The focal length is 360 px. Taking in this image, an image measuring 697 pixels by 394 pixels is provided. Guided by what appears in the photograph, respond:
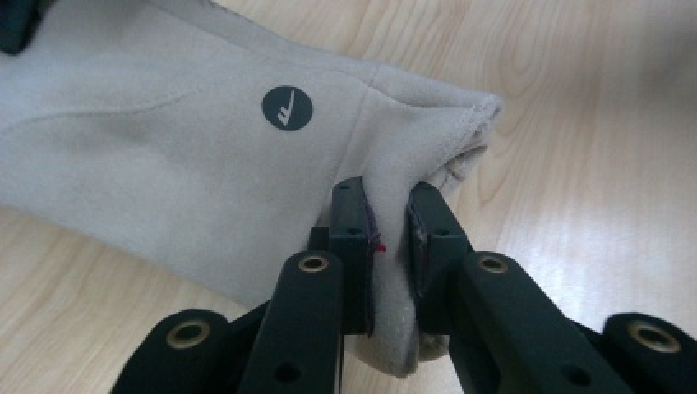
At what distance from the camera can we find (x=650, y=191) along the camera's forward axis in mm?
175

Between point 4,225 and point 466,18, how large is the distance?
31.7 cm

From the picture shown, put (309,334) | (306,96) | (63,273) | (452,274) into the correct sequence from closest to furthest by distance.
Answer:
1. (309,334)
2. (452,274)
3. (306,96)
4. (63,273)

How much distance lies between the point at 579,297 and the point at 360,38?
0.664 ft

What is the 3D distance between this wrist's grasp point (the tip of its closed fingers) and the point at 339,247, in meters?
0.036

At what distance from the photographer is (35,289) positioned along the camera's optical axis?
0.611 ft

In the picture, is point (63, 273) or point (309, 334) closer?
point (309, 334)

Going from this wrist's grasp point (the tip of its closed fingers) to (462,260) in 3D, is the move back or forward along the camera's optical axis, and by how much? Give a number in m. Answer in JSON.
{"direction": "back", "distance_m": 0.039}

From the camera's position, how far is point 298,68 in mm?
170

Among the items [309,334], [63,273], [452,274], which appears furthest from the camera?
[63,273]

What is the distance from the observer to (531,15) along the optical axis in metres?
0.239

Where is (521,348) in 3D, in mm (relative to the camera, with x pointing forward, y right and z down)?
(51, 25, 22)

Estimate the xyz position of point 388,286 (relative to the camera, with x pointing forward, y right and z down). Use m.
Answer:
(0.089, 0.010, 0.022)

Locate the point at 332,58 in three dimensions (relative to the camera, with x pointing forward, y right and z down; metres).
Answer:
(0.172, -0.008, -0.067)

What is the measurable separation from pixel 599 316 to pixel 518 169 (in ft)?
0.253

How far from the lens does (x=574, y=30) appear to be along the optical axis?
228 millimetres

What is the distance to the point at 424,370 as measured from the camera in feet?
0.484

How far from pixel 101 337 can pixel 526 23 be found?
0.308m

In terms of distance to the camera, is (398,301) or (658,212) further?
(658,212)

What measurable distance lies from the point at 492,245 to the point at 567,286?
3.6cm

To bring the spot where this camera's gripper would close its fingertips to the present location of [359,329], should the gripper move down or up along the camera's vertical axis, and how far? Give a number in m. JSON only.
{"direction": "down", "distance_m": 0.023}

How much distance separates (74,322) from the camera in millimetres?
175

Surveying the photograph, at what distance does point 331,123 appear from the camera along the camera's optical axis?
16.0 cm

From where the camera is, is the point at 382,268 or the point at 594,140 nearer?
the point at 382,268

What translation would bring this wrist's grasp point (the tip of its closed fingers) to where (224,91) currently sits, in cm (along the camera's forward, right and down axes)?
(5.2, -6.7, -5.7)

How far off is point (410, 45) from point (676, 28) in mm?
163

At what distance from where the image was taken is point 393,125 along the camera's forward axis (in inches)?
6.01
